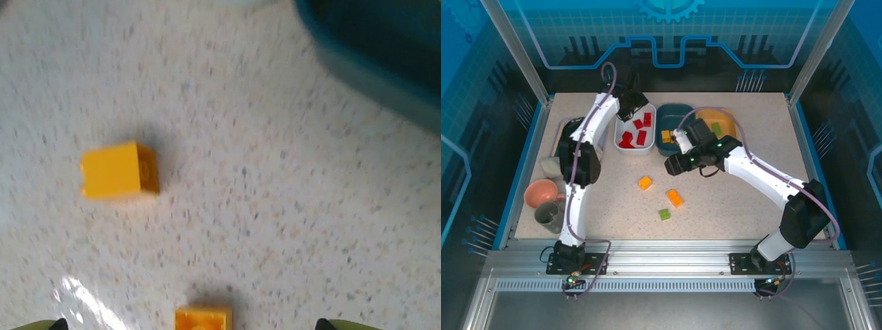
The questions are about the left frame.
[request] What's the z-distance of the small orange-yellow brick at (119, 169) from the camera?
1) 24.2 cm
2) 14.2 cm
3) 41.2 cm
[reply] 1
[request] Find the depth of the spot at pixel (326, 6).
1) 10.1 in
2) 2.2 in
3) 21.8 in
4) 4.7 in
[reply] 1
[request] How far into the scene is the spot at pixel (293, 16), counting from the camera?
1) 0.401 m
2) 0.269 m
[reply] 2
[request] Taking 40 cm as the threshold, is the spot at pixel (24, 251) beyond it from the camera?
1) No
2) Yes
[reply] 1
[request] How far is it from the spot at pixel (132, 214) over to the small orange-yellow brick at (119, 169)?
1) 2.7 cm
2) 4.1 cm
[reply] 2
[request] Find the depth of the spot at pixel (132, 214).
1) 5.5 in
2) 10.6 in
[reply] 2
